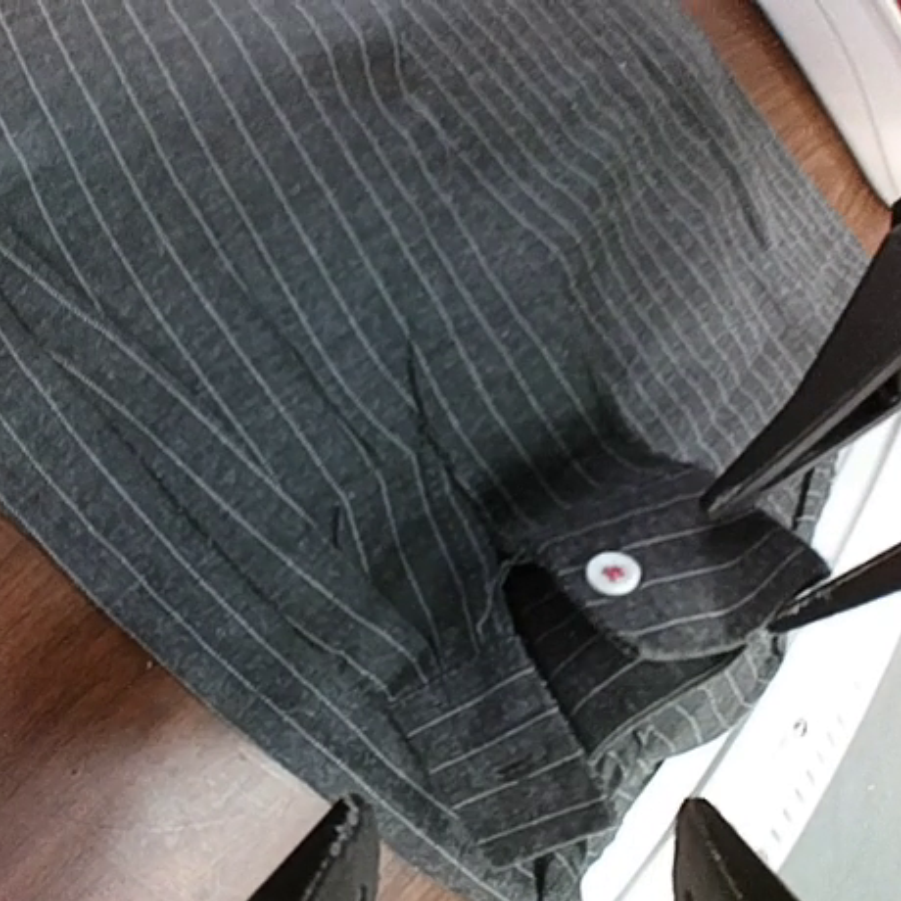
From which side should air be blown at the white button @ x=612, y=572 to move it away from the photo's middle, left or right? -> left
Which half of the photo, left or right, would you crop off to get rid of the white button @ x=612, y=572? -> right
